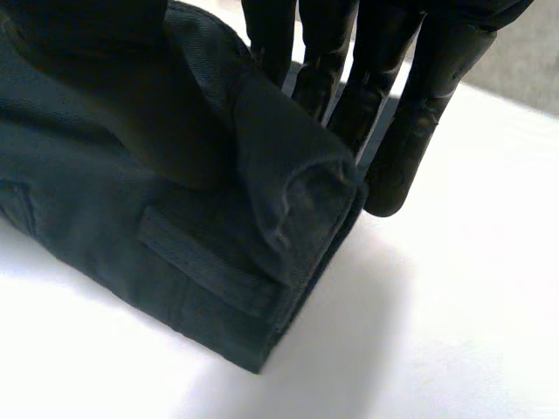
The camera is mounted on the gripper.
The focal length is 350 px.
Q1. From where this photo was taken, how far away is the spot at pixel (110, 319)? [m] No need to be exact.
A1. Approximately 0.14 m.

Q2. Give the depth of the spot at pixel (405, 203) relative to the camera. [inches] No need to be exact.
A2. Approximately 10 in.

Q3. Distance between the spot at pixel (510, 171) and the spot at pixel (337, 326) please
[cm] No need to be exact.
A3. Approximately 28 cm.

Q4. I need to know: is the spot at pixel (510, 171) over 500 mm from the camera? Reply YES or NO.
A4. NO.

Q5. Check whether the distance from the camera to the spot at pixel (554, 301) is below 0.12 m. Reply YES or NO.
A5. NO.

